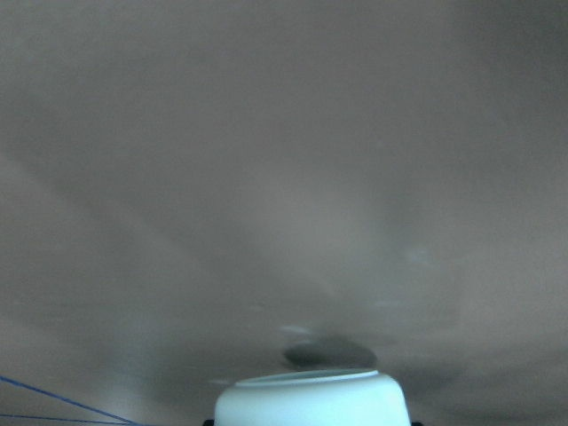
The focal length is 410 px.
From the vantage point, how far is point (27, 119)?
6.4 cm

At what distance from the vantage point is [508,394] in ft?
0.54

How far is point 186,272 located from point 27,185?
40mm

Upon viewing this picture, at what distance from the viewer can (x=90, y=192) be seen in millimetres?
78

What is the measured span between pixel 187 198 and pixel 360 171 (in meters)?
0.03

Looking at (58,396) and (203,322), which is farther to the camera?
(58,396)

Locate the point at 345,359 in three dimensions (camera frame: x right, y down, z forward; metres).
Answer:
(0.022, 0.052, 0.148)

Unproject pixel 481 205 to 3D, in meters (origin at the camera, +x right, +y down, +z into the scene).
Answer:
(0.034, -0.002, 0.070)

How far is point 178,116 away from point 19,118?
0.085ft

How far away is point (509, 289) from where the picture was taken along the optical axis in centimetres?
9.4

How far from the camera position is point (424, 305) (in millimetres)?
105

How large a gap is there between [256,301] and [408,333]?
0.151ft

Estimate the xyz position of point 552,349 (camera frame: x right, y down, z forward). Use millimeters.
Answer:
(79, 40, 121)

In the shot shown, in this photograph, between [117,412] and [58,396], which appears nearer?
[58,396]

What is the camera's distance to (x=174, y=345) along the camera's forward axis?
0.15 m

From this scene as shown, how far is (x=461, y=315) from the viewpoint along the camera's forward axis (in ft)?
0.35

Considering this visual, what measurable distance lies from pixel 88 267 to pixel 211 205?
0.05m

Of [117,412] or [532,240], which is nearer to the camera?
[532,240]

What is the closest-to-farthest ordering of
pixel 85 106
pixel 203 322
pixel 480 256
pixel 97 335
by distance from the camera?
pixel 85 106
pixel 480 256
pixel 203 322
pixel 97 335

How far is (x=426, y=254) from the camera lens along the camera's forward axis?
0.09 m

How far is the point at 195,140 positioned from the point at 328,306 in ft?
0.21

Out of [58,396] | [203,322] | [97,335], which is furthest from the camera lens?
[58,396]

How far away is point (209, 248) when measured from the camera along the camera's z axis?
91mm
